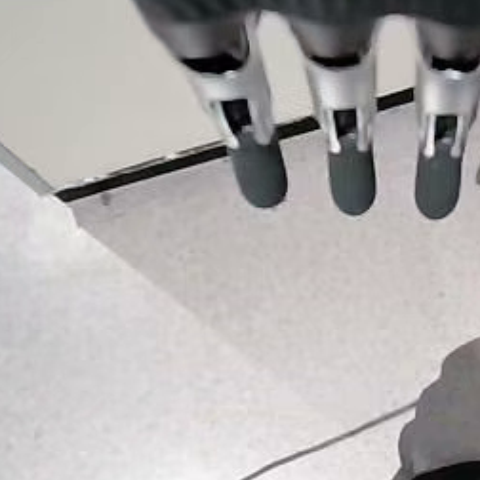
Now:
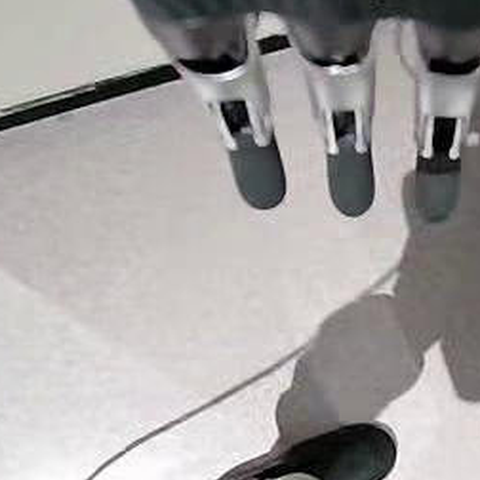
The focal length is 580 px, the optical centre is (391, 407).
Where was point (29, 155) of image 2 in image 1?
[197, 192]
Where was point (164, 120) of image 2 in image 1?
[316, 163]
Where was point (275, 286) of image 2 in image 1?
[406, 317]
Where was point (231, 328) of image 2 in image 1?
[363, 356]
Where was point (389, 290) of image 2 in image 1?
out of view
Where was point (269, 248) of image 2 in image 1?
[403, 281]
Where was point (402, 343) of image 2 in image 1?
out of view
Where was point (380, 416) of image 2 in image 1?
out of view
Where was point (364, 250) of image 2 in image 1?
out of view
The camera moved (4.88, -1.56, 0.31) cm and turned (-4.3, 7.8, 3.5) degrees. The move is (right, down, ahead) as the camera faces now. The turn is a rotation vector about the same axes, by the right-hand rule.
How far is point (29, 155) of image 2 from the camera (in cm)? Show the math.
In image 1: (197, 192)
Lens distortion: too large to triangulate
Estimated depth ≈ 61.6 cm
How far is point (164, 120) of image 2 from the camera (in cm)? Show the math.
In image 1: (316, 163)
Lens distortion: too large to triangulate
Estimated depth ≈ 65.0 cm
